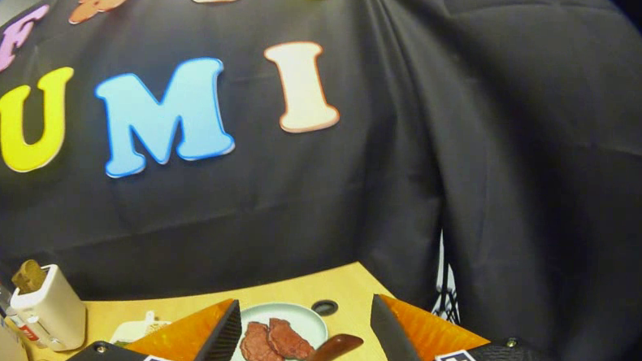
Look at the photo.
Could you estimate how far the pale plate at (309, 323) is from the camera? Use centimetres.
~38.5 centimeters

Please tell me the depth of the spot at (119, 147) as seen from the camera. Use centimetres.
~49.7 centimeters

The spot at (182, 173): more than 30 centimeters from the lens or not?
yes

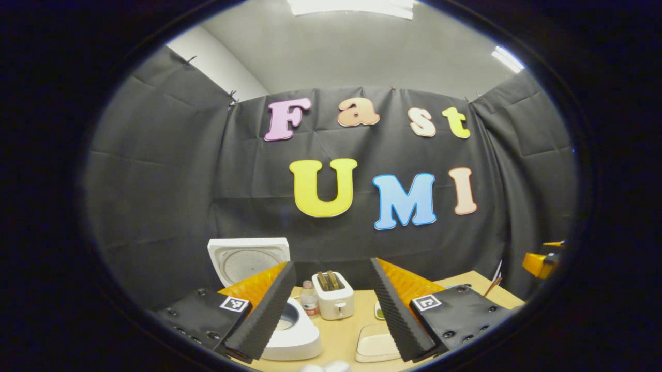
Could you estimate how far the white toaster at (333, 302) is from the camera? Use centimetres.
~44.5 centimeters

Please tell me the depth of the small bottle at (309, 299) as seen from the camera. Use centimetres.
~49.2 centimeters

The spot at (335, 78): more than 100 centimeters from the lens or not?
yes

